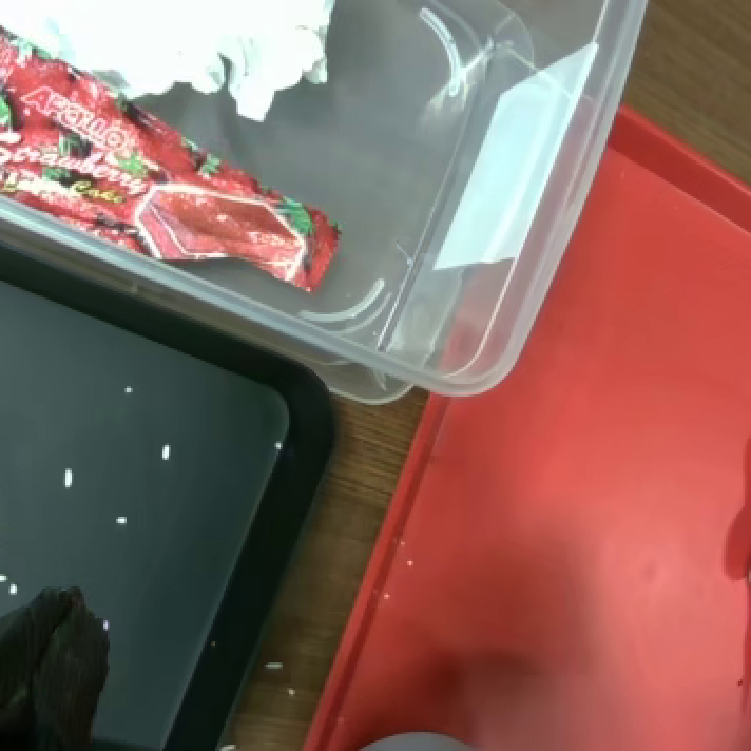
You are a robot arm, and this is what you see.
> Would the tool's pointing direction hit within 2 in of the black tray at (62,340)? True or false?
False.
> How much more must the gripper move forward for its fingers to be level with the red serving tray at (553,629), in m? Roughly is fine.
0.17 m.
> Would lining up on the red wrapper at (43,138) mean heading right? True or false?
False.
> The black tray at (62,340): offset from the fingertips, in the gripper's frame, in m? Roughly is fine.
0.13 m left, 0.02 m down, 0.16 m forward.
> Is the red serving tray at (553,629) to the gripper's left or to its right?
Right.
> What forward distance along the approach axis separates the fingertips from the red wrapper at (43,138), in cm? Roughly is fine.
18 cm.
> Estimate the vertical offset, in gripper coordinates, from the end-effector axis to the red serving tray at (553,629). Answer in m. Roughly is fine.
0.18 m down.
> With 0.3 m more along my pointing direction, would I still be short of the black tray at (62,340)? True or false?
False.
